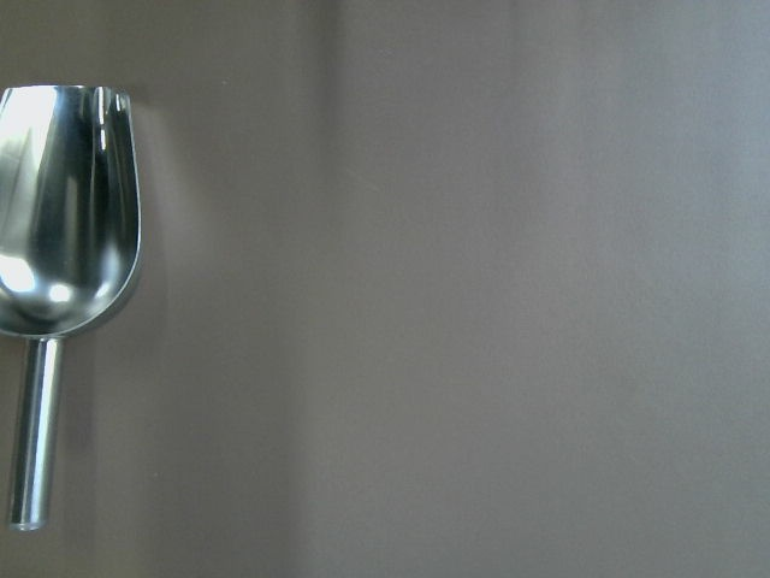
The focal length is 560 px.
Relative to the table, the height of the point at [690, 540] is 0 millimetres.
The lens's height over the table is 327 millimetres.
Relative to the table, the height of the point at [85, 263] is 17 millimetres.
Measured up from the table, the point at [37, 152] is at 17 millimetres.
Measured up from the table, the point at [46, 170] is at 18 millimetres.
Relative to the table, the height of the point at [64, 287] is 21 millimetres.
